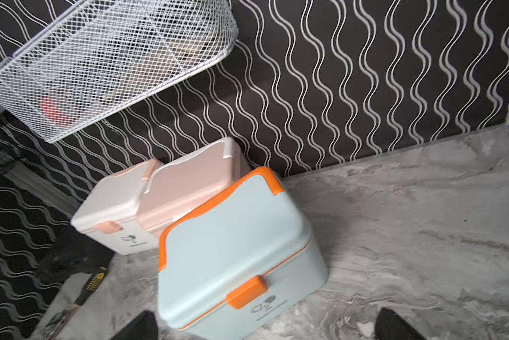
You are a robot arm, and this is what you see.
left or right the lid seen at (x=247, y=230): left
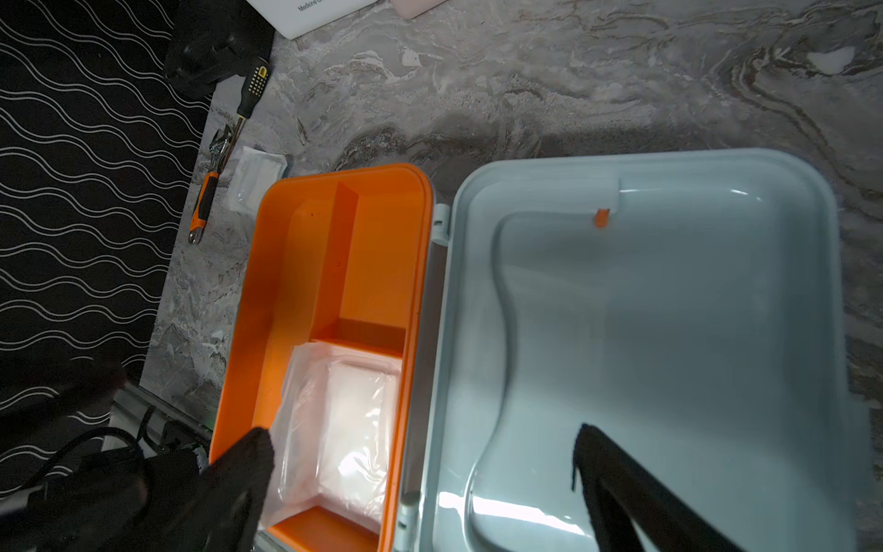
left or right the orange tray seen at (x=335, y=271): left
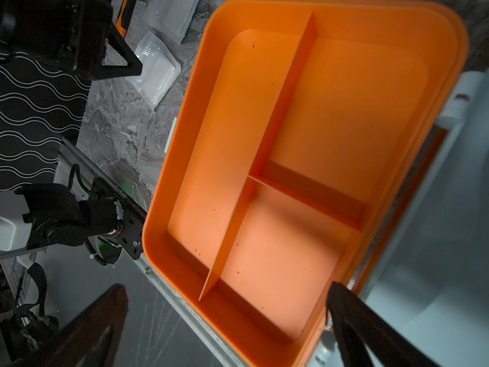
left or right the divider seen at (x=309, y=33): right
